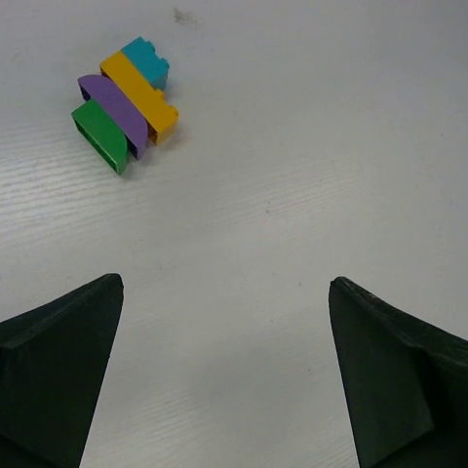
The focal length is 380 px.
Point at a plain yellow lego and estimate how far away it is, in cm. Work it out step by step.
Pixel: (148, 99)
Opposite edges: (112, 54), (170, 132)
Span in the image = √((170 − 112)² + (132 − 54)²) = 97 px
True span ≈ 6.7 cm
Depth = focal length × true span ÷ span in the image = 380 × 6.7 ÷ 97 = 26.2 cm
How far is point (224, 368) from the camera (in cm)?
30.5
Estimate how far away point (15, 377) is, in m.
0.079
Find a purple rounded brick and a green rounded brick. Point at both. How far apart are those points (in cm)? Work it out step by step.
Purple rounded brick: at (98, 88), depth ≈ 26.5 cm
Green rounded brick: at (92, 121), depth ≈ 26.2 cm
Difference in the image plane ≈ 2.4 cm
Depth difference = 26.5 − 26.2 = 0.3 cm
Total distance = √(difference in the image plane² + depth difference²) = √(2.4² + 0.3²) = 2.4 cm
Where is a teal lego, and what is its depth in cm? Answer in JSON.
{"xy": [139, 51], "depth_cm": 27.4}
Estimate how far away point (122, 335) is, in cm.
28.7
